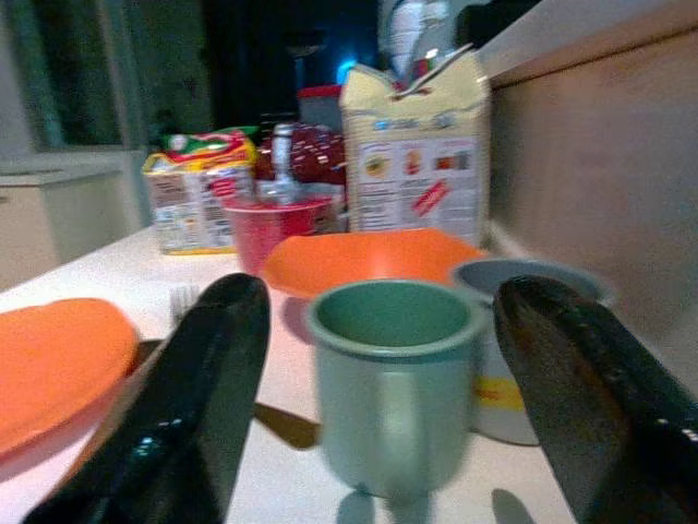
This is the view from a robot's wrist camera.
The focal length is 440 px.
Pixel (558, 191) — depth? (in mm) 345mm
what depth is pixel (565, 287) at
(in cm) 8.7cm
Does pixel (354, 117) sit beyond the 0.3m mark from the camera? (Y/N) Y
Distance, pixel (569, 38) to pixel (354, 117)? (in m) 0.249m
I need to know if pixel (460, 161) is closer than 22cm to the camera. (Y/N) N
